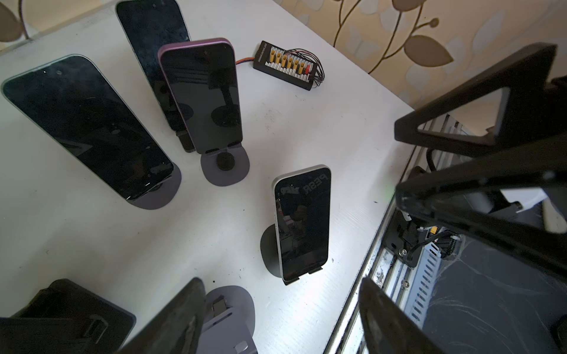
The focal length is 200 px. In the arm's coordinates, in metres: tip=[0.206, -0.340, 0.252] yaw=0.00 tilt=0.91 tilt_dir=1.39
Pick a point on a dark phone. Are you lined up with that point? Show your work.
Dark phone: pixel (198, 64)
Going straight down, the gripper lands at: (248, 275)
Gap right in the image ≈ -0.075 m
Gap up in the image ≈ 0.183 m
Image right, in the arm's axes = (cos(yaw), sin(yaw)) = (cos(0.00), sin(0.00)) = (1.000, 0.000)
Image up, in the arm's axes = (-sin(yaw), cos(yaw)) = (0.000, 1.000)
Move = gap right × image right + gap up × image up = -0.075 × (1.000, 0.000) + 0.183 × (0.000, 1.000) = (-0.075, 0.183) m
New position = tip + move = (0.206, -0.340) + (-0.075, 0.183) = (0.131, -0.157) m
Distance to move = √((-0.075)² + 0.183²) = 0.198 m
Lined up (within 0.02 m)? 0.198 ≥ 0.02, so no
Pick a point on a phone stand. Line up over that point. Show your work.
Phone stand: pixel (225, 165)
Going straight down, the gripper lands at: (248, 275)
Gap right in the image ≈ -0.052 m
Gap up in the image ≈ 0.167 m
Image right, in the arm's axes = (cos(yaw), sin(yaw)) = (cos(0.00), sin(0.00)) = (1.000, 0.000)
Image up, in the arm's axes = (-sin(yaw), cos(yaw)) = (0.000, 1.000)
Move = gap right × image right + gap up × image up = -0.052 × (1.000, 0.000) + 0.167 × (0.000, 1.000) = (-0.052, 0.167) m
New position = tip + move = (0.206, -0.340) + (-0.052, 0.167) = (0.154, -0.173) m
Distance to move = √((-0.052)² + 0.167²) = 0.175 m
Lined up to begin with (within 0.02 m)? 0.175 ≥ 0.02, so no
